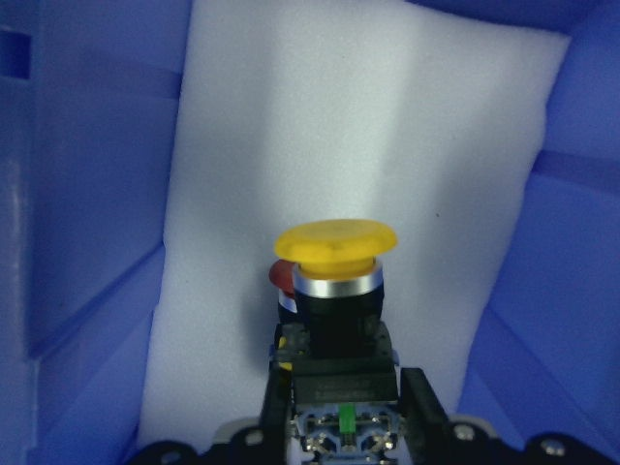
[request] Estimate how far from the lens the yellow button @ x=332, y=249 is. No need to be exact. Don't use digits.
[reply] five inches
